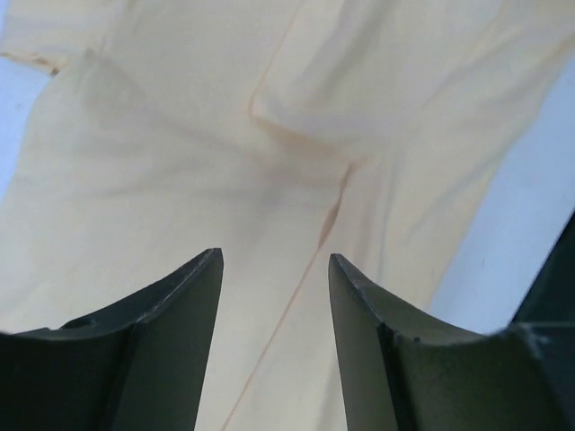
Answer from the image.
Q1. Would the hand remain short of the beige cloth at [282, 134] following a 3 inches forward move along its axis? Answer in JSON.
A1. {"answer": true}

